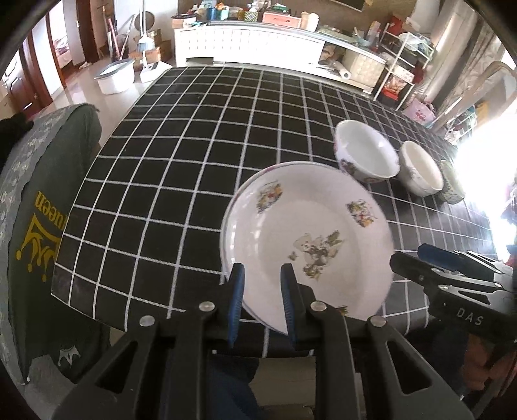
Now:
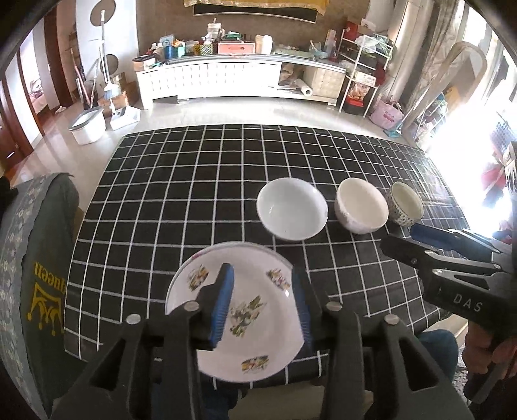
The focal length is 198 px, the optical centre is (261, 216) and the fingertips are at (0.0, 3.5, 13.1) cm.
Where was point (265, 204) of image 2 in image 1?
[341, 139]
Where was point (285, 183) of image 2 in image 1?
[357, 127]
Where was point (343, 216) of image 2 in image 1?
[408, 171]
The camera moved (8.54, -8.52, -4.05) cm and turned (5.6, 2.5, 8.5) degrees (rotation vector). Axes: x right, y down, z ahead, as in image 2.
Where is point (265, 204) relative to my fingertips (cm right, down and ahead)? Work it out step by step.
Same point in image 1: (341, 139)
Lens distortion: too large to triangulate
Depth by eye ~ 32.1 cm
Right of the camera = (x - centre x) * depth / focal length = (265 - 261) * 32.1 / 198 = 0.6 cm
Down from the camera = (y - centre y) * depth / focal length = (204 - 216) * 32.1 / 198 = -1.9 cm
Offset = (right, down, depth) - fingertips = (0.6, -1.9, 32.1) - (0.0, 3.5, 13.1) = (0.6, -5.4, 19.0) cm
Is that point where the fingertips would close? no
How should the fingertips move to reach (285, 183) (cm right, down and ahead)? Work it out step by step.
Same point in image 1: (357, 127)
Lens distortion: too large to triangulate
Depth by eye ~ 33.6 cm
Right of the camera = (x - centre x) * depth / focal length = (285 - 261) * 33.6 / 198 = 4.1 cm
Down from the camera = (y - centre y) * depth / focal length = (183 - 216) * 33.6 / 198 = -5.6 cm
Offset = (right, down, depth) - fingertips = (4.1, -5.6, 33.6) - (0.0, 3.5, 13.1) = (4.1, -9.1, 20.5) cm
Is that point where the fingertips would close? no
